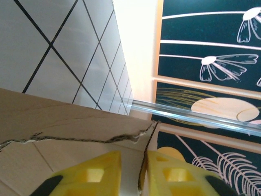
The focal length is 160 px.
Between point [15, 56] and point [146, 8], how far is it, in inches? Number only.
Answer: 11.1
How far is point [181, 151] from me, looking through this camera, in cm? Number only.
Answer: 73.9
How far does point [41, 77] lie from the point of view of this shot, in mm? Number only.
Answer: 198
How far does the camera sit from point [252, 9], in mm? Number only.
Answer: 293
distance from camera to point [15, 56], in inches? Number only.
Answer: 6.3
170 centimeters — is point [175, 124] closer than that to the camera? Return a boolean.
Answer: True
